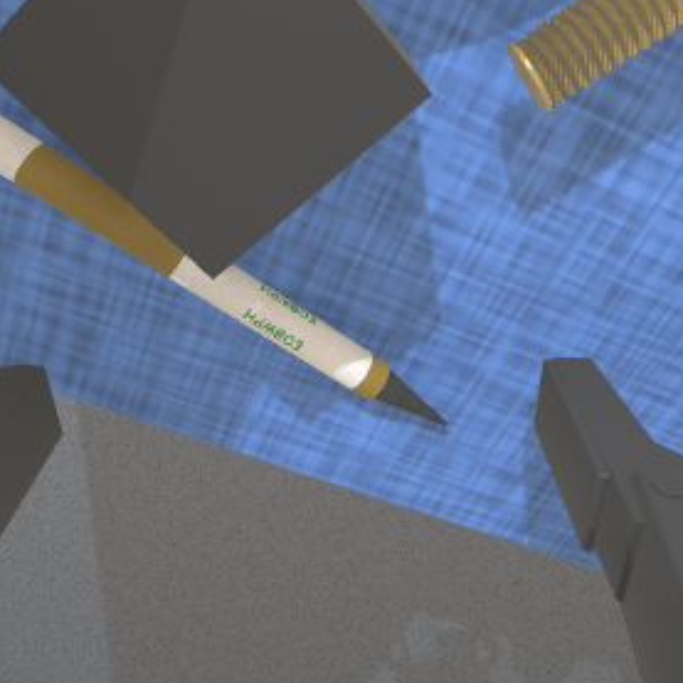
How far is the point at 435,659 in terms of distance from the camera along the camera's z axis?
1.53m

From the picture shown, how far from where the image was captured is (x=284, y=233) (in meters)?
0.11

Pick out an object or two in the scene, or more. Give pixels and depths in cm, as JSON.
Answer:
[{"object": "pen", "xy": [62, 186], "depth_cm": 9.9}, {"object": "cube", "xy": [205, 50], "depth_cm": 6.1}]

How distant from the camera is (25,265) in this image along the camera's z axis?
0.12 meters

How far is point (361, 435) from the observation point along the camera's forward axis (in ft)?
0.45
